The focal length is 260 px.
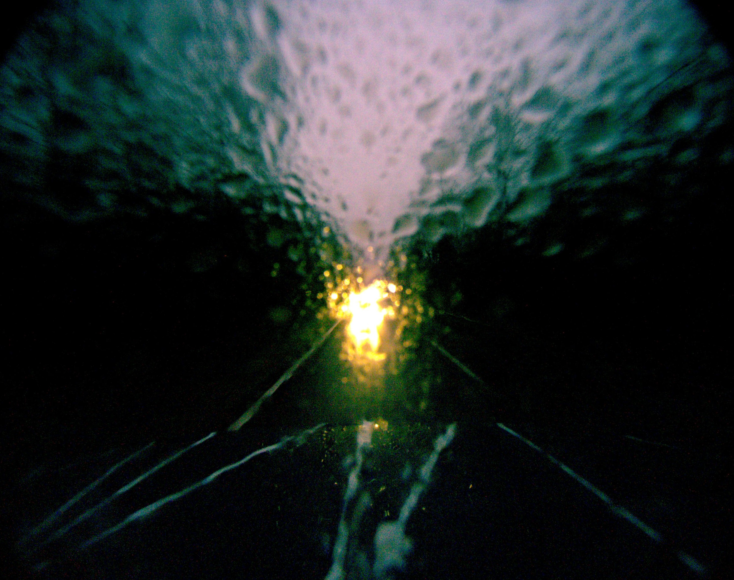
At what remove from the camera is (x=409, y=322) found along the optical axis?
501 inches

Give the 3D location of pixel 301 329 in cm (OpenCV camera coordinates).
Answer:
(-315, 173, 1215)

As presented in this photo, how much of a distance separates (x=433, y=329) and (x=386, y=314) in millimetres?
6334

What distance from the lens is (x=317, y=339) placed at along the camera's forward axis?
30.7ft

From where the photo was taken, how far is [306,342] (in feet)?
29.7

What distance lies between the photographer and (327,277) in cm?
5403

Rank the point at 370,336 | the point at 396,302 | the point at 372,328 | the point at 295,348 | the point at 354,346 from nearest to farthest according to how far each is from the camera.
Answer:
the point at 354,346 < the point at 295,348 < the point at 370,336 < the point at 372,328 < the point at 396,302

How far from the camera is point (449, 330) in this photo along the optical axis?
1036 cm

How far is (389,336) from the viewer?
9.19 meters

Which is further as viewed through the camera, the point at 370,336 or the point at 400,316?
the point at 400,316

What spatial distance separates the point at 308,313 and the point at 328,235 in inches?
1721

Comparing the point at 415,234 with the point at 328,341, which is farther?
the point at 415,234

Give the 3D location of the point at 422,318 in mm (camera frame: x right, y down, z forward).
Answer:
(3019, 1451, 14432)

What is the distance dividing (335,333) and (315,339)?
923 mm

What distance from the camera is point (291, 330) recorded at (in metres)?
12.2

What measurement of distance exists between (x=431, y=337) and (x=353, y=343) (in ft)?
8.79

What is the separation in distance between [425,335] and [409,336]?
563 millimetres

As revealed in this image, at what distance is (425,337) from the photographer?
884cm

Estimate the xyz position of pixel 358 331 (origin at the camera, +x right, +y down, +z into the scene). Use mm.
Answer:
(-411, 1577, 10562)

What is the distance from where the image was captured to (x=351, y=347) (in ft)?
24.9

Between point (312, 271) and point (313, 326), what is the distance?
110 feet

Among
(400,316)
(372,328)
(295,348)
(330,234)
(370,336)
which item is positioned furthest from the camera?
(330,234)

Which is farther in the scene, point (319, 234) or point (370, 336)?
point (319, 234)
